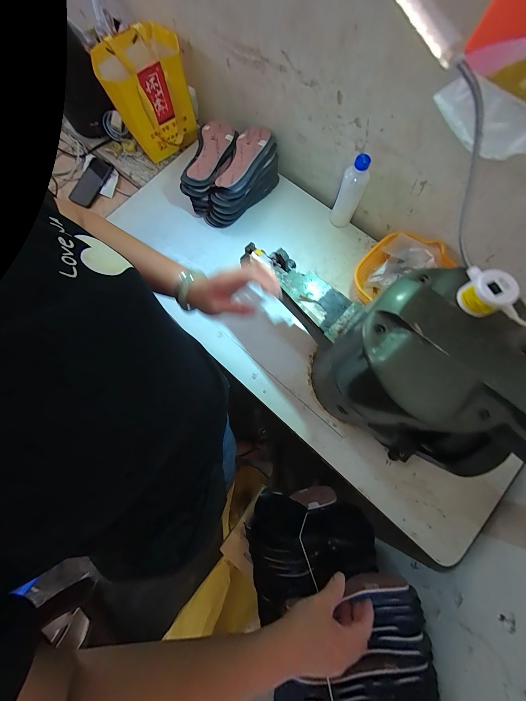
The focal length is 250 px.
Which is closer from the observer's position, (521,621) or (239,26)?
(521,621)

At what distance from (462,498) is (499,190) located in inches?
23.82

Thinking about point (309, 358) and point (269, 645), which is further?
point (309, 358)

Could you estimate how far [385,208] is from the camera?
61.8 centimetres

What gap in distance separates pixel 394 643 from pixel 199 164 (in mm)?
1033

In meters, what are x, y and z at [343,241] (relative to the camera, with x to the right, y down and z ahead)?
(0.219, -0.297, 0.683)

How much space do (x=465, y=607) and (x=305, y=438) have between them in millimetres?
404

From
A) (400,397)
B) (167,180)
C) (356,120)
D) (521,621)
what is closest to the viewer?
(400,397)

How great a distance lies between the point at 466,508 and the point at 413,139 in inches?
29.50

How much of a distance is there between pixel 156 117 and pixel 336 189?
0.524 m

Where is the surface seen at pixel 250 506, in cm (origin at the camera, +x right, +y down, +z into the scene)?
(-3.6, 43.4, 69.7)

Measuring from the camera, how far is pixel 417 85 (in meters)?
0.395

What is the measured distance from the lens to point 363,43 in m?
0.410

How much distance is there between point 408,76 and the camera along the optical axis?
1.289 feet

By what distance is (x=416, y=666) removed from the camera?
39.3cm

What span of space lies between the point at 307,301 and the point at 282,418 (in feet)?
0.922

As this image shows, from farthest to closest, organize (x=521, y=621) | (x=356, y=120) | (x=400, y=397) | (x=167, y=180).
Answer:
(x=167, y=180)
(x=356, y=120)
(x=521, y=621)
(x=400, y=397)

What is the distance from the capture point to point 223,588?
3.371ft

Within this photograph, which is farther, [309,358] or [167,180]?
[167,180]

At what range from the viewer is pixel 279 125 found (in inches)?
25.01

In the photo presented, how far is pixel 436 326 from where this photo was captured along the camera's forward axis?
27.6cm

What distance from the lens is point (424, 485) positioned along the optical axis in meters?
0.542

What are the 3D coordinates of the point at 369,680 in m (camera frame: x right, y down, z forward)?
(0.165, 0.511, 0.388)
